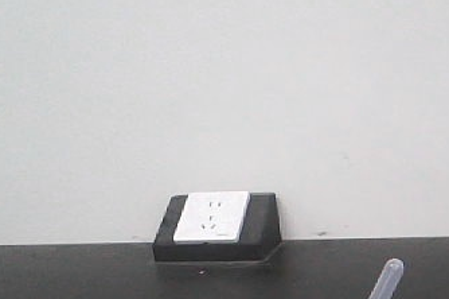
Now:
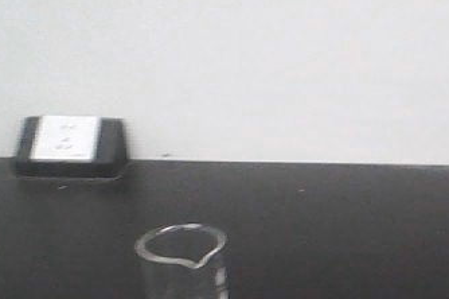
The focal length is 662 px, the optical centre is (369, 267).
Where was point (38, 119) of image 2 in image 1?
[183, 197]
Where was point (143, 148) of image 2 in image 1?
[296, 226]
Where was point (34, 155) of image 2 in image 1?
[175, 237]
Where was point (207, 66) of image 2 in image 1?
[369, 125]
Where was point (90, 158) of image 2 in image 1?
[236, 238]
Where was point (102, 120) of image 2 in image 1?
[251, 195]
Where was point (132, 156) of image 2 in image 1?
[284, 236]
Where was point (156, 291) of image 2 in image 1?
out of view
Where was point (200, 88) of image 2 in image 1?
[361, 152]
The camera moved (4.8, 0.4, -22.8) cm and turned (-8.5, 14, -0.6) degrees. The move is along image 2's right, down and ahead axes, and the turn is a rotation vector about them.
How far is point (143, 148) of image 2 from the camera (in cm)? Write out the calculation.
Same point in image 1: (296, 226)
Lens distortion: small
With the camera's turn undone = (296, 226) rotated by (8.5, -14, 0.6) degrees = (121, 118)
Parallax in y = 118 − 148 = -30 px
Pixels from centre = 118 − 267 = -149 px
Depth = (focal length × move down − pixels from centre × move ahead) / parallax = (662 × 0.4 − (-149) × (-22.8)) / (-30) = (264.8 − 3397.2) / (-30) = -3132.4 / (-30) = 104.4 cm
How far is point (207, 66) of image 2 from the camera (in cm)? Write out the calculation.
Same point in image 1: (369, 125)
Lens distortion: small
With the camera's turn undone = (369, 125) rotated by (8.5, -14, 0.6) degrees = (202, 10)
Parallax in y = 10 − 66 = -56 px
Pixels from centre = 10 − 267 = -257 px
Depth = (focal length × move down − pixels from centre × move ahead) / parallax = (662 × 0.4 − (-257) × (-22.8)) / (-56) = (264.8 − 5859.6) / (-56) = -5594.8 / (-56) = 99.9 cm
